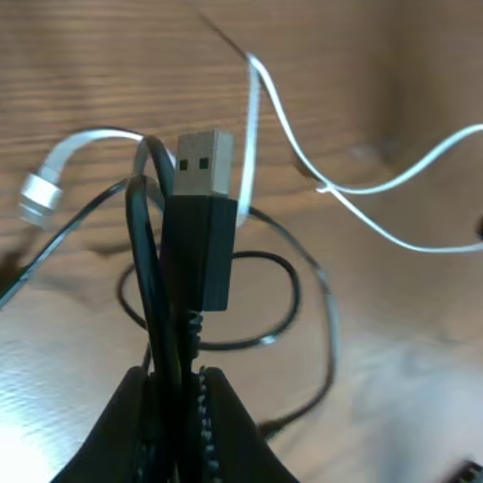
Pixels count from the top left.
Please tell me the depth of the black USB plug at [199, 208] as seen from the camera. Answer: Somewhere near 9.1 cm.
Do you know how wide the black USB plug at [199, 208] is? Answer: 1.5 cm
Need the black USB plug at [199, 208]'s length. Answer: It's about 3.6 cm long.
